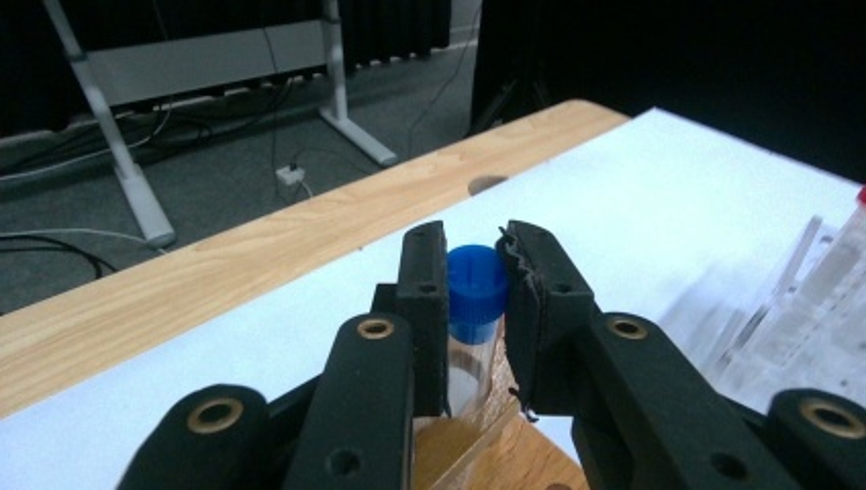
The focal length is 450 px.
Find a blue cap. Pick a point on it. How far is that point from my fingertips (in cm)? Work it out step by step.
Where the fingertips would meet: at (470, 275), depth ≈ 11.4 cm
Blue cap: at (476, 270), depth ≈ 9.0 cm
Forward = object depth - fingertip depth = 9.0 - 11.4 = -2.4 cm
Right of the fingertips ≈ -0.1 cm
Down from the fingertips ≈ -0.2 cm
Distance = sqrt(forward^2 + right^2 + down^2) = sqrt((-2.4)^2 + (-0.1)^2 + (-0.2)^2) = 2.4 cm
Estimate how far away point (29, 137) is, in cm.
156.9
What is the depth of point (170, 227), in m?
1.20
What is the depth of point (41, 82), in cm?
150.3
